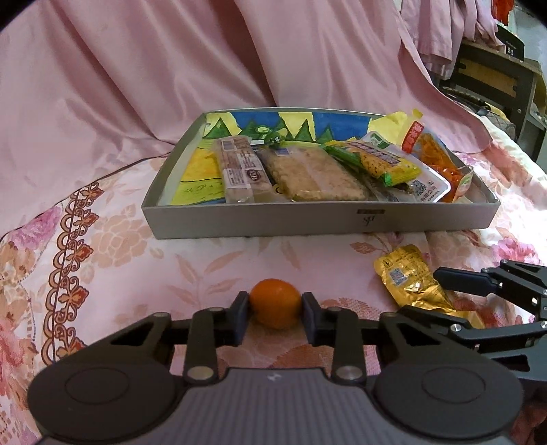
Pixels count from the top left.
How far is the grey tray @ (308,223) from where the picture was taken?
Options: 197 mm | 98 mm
197 mm
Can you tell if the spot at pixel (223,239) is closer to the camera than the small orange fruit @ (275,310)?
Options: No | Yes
No
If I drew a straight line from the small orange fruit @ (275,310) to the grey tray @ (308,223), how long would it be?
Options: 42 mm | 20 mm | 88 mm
88 mm
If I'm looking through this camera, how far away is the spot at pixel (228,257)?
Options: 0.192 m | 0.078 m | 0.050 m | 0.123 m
0.192 m
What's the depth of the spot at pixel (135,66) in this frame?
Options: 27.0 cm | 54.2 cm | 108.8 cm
27.0 cm
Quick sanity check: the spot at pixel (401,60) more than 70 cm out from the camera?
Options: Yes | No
No
